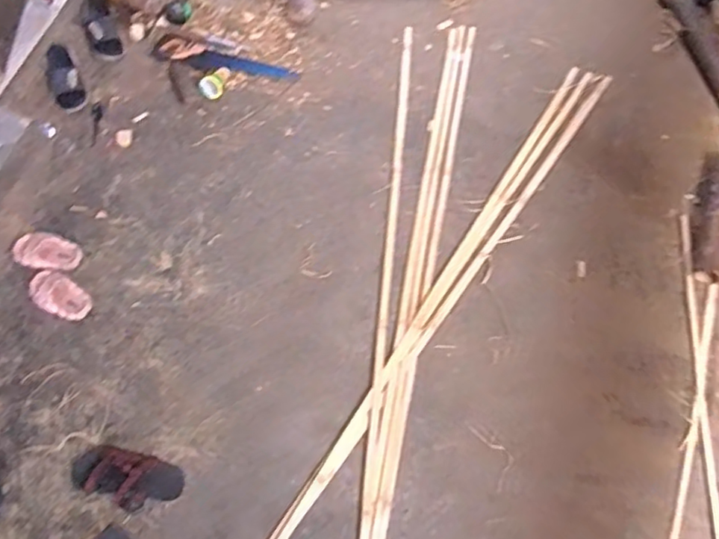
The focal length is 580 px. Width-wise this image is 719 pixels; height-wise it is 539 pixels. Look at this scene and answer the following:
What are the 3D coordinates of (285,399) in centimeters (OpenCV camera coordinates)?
(-19.5, 34.1, 151.9)

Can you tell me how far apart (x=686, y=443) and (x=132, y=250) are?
5.219ft

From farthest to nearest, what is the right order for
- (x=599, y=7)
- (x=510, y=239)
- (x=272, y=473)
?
(x=599, y=7) → (x=510, y=239) → (x=272, y=473)

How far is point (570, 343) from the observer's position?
1665 mm

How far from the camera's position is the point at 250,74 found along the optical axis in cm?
195.2

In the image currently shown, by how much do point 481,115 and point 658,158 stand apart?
1.918 feet

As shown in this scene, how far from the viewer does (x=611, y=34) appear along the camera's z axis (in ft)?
7.090

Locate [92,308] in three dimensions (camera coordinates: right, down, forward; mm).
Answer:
(-731, 107, 1556)

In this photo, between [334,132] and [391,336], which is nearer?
[391,336]

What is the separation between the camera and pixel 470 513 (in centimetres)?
145.8

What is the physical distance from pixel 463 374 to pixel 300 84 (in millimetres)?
1088

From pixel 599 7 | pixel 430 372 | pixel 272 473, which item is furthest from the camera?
pixel 599 7

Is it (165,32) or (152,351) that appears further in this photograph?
(165,32)

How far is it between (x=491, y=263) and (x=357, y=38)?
957mm

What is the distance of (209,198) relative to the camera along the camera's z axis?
174.4 centimetres

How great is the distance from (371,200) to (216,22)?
89.3 cm

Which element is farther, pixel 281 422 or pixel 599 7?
pixel 599 7

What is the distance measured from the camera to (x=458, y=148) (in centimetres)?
190.5

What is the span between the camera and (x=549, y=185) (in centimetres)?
186.7

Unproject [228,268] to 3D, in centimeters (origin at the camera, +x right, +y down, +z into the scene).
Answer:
(-37.8, -0.3, 165.3)

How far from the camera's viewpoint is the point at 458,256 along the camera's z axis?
170.7 centimetres

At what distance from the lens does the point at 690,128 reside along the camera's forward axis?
2.010 m

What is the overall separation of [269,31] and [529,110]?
93.7cm
